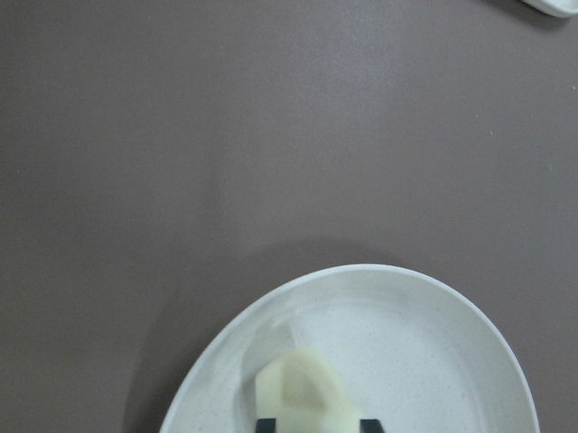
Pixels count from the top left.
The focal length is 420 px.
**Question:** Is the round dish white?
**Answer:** Yes, the round dish is white.

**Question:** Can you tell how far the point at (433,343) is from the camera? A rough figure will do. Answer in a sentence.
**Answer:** The distance from the camera to the point at (433,343) is 23 cm.

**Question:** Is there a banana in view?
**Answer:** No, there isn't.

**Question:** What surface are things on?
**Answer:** A plain, dark grey-brown surface.

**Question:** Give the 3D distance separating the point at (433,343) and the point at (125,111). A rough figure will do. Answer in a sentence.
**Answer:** distance from the point at (433,343) to the point at (125,111) is roughly 20 cm

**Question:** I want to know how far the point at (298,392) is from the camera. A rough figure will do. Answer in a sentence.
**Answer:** From where the picture was taken, the point at (298,392) is about 20 cm away.

